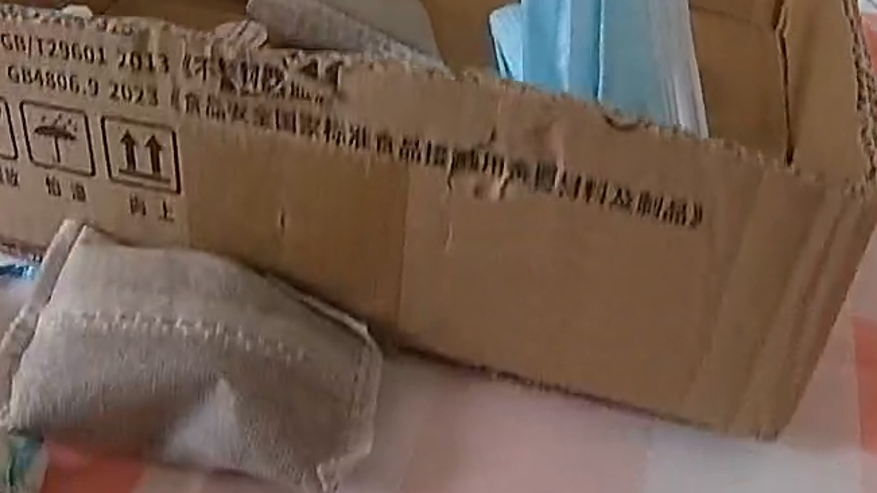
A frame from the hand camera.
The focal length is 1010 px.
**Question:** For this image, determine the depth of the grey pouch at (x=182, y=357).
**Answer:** 21.6 centimetres

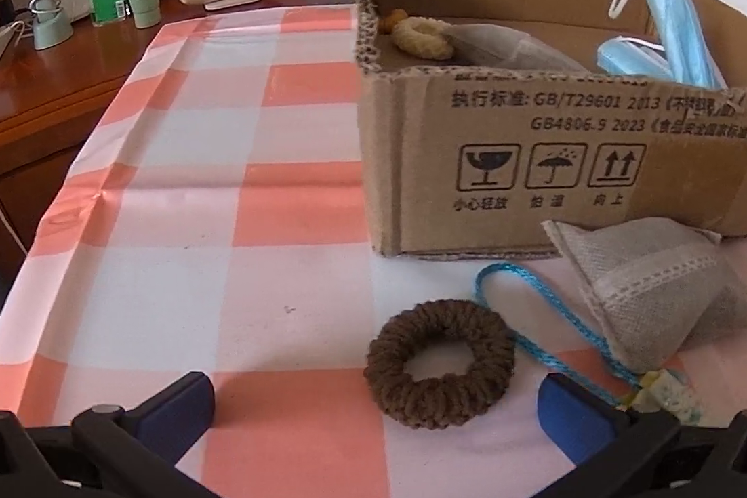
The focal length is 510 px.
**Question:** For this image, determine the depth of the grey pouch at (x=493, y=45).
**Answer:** 25.0 centimetres

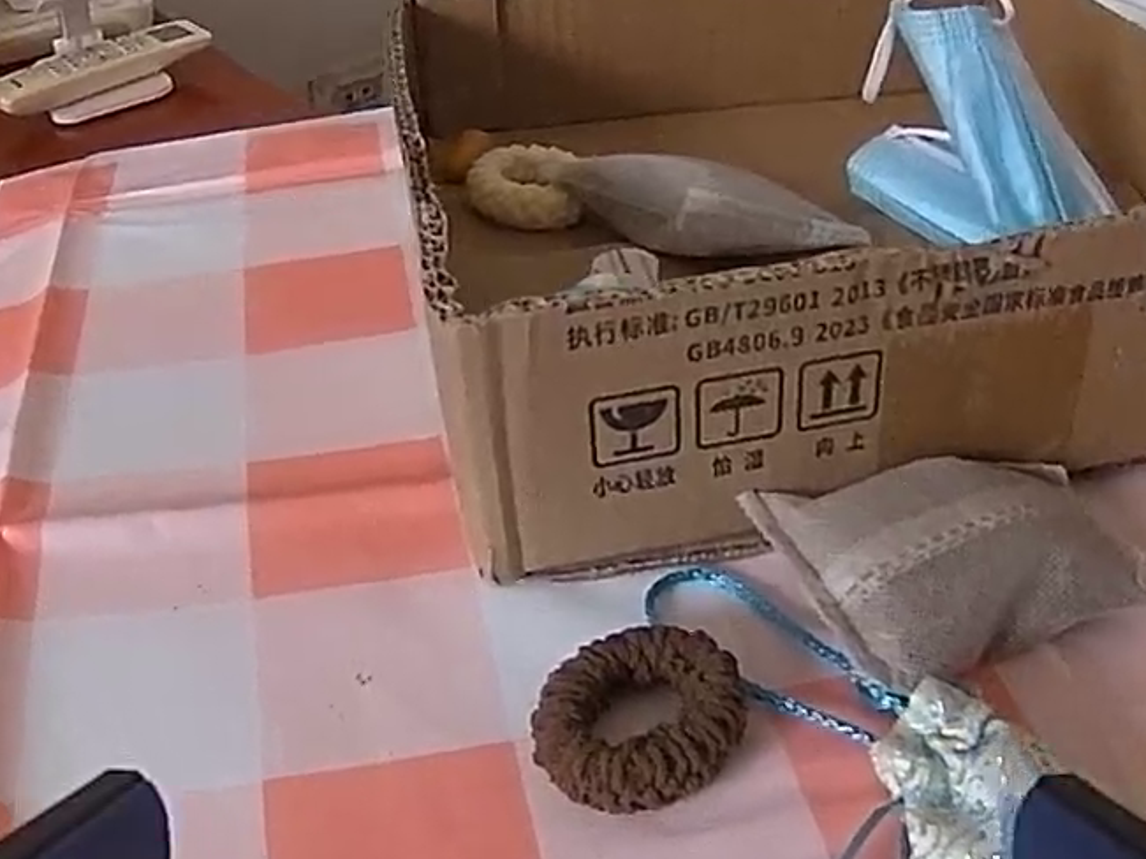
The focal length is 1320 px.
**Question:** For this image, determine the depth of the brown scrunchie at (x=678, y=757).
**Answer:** 26.2 centimetres

